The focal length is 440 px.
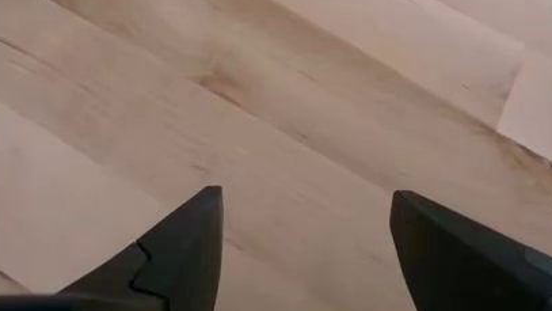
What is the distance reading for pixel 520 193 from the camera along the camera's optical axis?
0.172 metres

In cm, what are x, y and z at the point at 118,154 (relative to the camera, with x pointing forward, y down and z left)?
(16.1, -0.1, 5.8)

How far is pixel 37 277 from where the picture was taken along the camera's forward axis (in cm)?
14.5

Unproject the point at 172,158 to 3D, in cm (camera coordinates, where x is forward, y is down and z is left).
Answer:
(16.2, 0.1, 3.8)

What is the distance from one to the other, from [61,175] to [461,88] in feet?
0.527

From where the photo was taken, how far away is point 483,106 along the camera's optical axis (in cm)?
18.2

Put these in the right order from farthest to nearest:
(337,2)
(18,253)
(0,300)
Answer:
(337,2)
(18,253)
(0,300)

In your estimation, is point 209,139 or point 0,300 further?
point 209,139

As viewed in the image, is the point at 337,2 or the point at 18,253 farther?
the point at 337,2

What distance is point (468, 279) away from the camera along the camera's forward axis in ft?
0.258

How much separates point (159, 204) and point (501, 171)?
131 mm

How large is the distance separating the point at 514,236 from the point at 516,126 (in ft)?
0.148

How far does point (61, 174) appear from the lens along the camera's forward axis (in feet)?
0.513

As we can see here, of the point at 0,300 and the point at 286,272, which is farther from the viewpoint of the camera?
the point at 286,272

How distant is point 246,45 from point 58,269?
108 mm

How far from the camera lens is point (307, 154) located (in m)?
0.168

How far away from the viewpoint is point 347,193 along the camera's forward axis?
0.165 m

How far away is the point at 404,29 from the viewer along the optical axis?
0.624 ft

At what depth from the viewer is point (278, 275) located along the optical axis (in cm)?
15.3

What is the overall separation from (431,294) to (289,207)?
76mm

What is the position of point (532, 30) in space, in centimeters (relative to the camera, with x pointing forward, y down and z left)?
(19.7, -5.6, -11.4)

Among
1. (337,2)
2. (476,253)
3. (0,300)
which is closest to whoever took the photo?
(0,300)

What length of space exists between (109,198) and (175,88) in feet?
0.160
